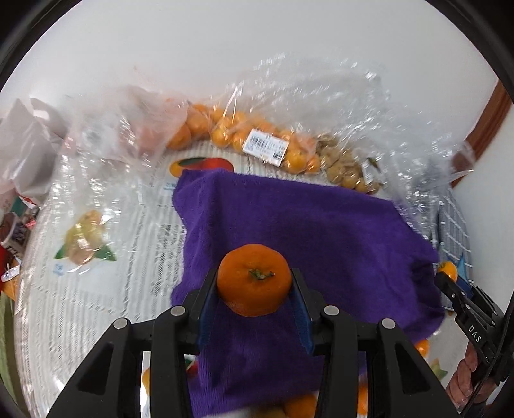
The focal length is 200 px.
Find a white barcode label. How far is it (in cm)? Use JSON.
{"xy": [265, 147], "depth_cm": 26.1}
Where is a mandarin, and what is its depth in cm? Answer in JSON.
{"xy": [253, 278], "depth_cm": 9.7}
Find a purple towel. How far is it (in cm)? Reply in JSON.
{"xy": [308, 231], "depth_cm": 22.6}
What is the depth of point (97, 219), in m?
0.167
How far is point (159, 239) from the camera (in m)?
0.183
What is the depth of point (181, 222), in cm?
19.9
